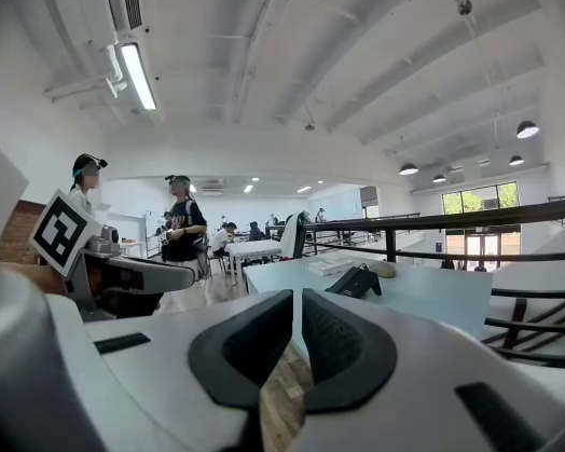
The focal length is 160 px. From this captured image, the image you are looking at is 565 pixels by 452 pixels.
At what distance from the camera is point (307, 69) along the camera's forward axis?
6.943 feet

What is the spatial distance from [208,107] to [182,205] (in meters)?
2.486

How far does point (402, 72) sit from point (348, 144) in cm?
265.3

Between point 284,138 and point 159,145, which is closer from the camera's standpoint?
point 159,145

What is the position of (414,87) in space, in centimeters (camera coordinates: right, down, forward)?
(286.9, -297.7, 216.0)

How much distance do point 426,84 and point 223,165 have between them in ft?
16.297

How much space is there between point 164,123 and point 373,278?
4.649 metres

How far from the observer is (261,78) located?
225.9cm

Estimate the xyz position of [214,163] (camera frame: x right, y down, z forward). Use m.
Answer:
(-1.579, -1.396, 3.419)

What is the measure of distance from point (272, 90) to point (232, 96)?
0.797 metres

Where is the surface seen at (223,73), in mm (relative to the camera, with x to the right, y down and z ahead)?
(-1049, -2522, 2012)

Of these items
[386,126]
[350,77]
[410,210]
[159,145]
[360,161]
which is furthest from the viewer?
[410,210]

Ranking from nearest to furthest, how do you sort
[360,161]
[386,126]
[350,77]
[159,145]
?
[350,77] < [159,145] < [386,126] < [360,161]

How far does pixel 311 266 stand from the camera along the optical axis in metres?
0.990

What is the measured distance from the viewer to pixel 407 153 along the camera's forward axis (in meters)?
4.584

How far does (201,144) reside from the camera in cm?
328.7

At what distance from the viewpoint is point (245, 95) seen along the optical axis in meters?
2.424

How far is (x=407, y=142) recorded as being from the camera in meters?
4.084

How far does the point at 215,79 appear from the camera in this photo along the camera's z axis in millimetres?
2100

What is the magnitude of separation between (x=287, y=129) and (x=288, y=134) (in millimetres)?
131

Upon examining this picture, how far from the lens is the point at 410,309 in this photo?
40.6 cm

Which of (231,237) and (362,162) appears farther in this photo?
(362,162)

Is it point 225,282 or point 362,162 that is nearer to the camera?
point 225,282
